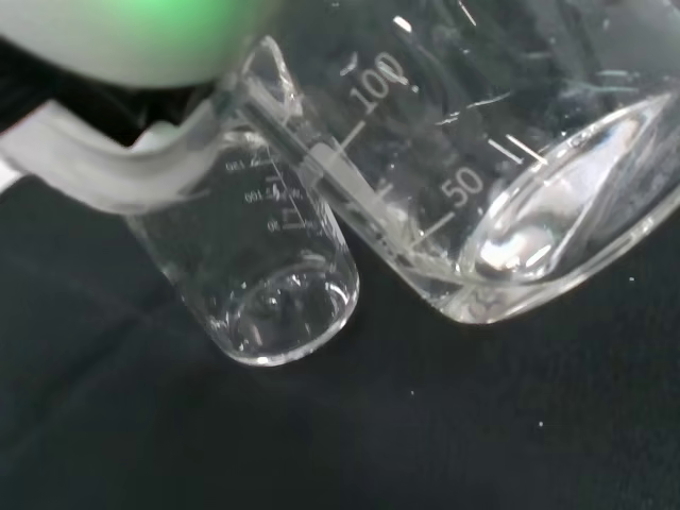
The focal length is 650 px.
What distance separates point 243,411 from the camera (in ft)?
0.762

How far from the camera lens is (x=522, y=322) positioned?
0.222 meters

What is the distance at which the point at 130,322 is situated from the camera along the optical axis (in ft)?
0.964

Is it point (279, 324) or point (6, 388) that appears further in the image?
point (6, 388)

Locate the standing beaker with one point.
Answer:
(260,271)

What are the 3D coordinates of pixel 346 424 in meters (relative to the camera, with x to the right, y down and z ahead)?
(0.001, 0.055, 0.214)

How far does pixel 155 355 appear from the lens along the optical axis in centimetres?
27.1

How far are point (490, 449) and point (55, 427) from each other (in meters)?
0.170

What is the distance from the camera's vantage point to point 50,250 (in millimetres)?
367

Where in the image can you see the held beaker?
(499,170)

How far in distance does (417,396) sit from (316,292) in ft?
0.220

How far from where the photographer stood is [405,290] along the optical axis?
0.252 m

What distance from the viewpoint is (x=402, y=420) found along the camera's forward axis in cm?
20.8

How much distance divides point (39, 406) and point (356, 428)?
0.467 feet

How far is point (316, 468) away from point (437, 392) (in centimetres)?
4.6

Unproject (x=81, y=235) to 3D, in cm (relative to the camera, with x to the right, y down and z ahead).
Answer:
(-14.7, -1.2, 36.9)

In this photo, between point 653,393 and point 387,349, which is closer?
point 653,393

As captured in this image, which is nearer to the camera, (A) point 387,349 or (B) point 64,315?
(A) point 387,349

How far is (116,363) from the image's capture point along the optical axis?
27.5 centimetres
